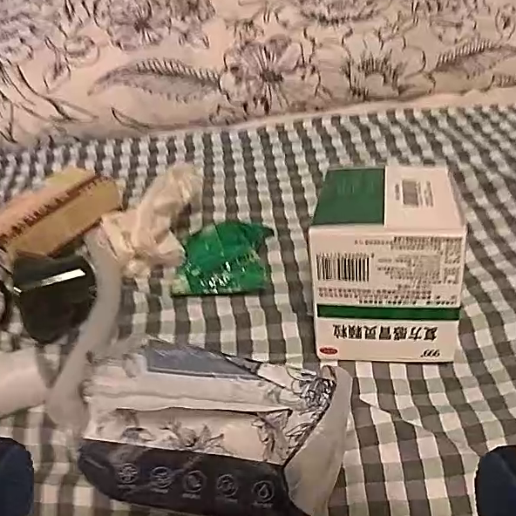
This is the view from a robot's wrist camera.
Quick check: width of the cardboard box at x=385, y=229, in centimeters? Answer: 7.2cm
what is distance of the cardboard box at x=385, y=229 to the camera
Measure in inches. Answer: 9.4in
